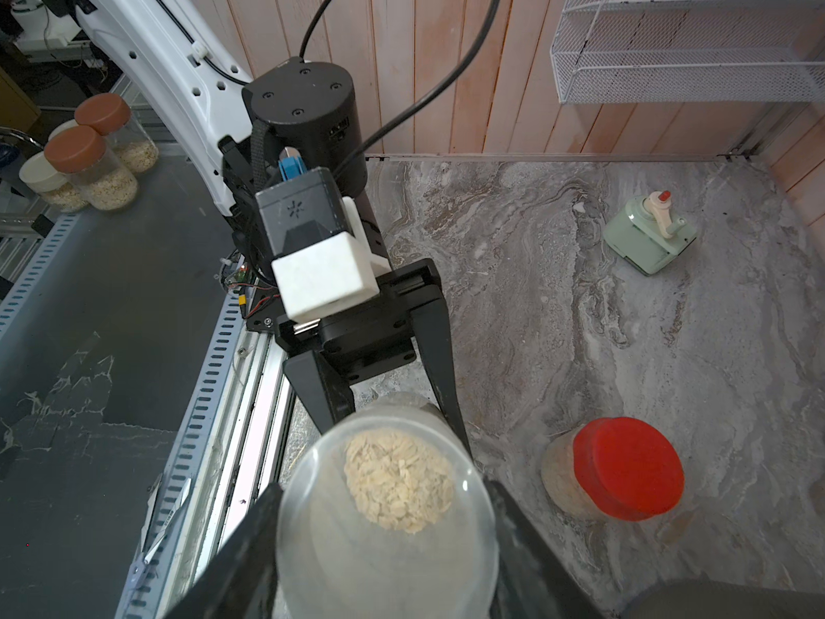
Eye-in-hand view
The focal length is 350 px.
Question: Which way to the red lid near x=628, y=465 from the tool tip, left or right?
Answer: Right.

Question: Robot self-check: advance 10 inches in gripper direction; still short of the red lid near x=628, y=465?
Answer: No.

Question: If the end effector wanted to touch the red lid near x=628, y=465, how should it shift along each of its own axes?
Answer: Right by 7.2 inches, down by 5.2 inches, forward by 4.9 inches.

